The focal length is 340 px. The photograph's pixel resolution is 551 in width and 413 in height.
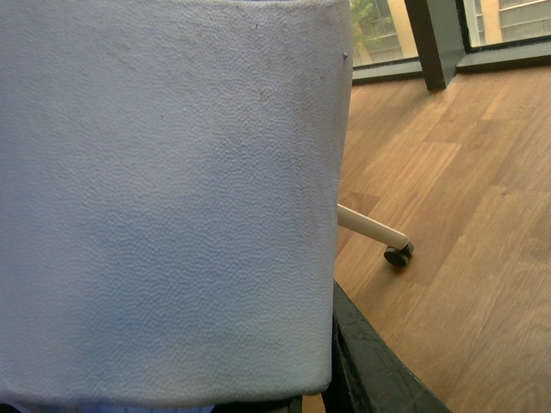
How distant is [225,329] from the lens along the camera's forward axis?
2.39 inches

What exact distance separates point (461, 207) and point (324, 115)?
799 mm

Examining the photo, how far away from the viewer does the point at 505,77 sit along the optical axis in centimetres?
102.8

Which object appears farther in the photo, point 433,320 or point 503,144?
point 503,144

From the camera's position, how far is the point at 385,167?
0.976 m

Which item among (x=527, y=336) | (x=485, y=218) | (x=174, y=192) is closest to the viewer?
(x=174, y=192)

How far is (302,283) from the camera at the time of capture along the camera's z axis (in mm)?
66

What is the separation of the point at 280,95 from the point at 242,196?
0.019 meters

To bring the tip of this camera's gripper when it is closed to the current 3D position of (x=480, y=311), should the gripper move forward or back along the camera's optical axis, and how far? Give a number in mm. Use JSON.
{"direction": "forward", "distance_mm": 482}

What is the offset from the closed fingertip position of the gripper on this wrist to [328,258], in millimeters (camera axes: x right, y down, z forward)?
(2, -12, -30)

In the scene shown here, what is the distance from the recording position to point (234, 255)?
0.060 meters

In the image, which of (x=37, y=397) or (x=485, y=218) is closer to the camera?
(x=37, y=397)

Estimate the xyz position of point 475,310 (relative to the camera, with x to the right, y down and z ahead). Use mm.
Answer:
(346, 170, 587)

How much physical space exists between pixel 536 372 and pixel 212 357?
2.024 feet

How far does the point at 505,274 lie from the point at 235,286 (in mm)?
698

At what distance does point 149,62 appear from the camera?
58 millimetres

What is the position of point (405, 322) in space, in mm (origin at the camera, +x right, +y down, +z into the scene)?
(239, 204, 630)

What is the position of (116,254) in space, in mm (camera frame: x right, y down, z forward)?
(-28, 7, 60)

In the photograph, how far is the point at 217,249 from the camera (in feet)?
0.197

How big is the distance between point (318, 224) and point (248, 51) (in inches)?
1.35

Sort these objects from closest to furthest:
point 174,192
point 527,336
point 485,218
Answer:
point 174,192 < point 527,336 < point 485,218

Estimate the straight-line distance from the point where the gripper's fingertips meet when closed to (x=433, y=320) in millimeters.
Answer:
601

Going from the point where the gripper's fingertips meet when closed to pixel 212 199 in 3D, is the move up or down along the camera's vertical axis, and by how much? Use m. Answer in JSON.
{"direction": "up", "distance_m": 0.024}

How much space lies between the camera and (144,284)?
0.060 metres

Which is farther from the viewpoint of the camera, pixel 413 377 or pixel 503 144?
pixel 503 144

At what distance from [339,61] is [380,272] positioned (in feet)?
2.345

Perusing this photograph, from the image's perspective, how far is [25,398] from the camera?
0.209ft
